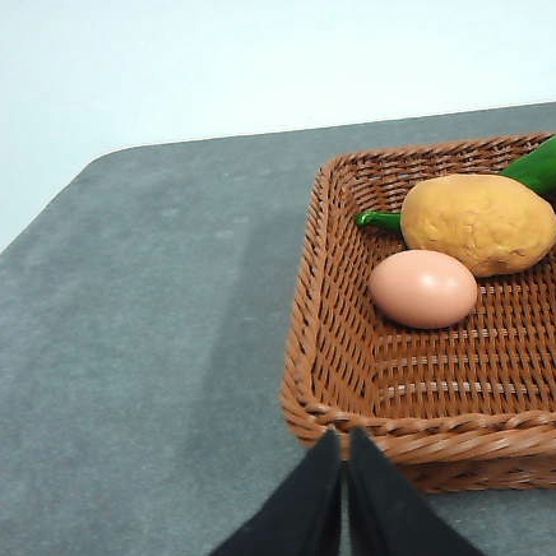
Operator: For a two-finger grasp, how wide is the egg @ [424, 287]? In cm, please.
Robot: 5.8 centimeters
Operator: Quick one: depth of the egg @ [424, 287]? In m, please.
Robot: 0.305 meters
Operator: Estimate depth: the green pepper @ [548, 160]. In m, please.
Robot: 0.375 meters
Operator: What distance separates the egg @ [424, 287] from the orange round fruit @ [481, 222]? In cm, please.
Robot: 5.7 centimeters
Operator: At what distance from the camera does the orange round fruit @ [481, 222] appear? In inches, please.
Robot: 12.9 inches
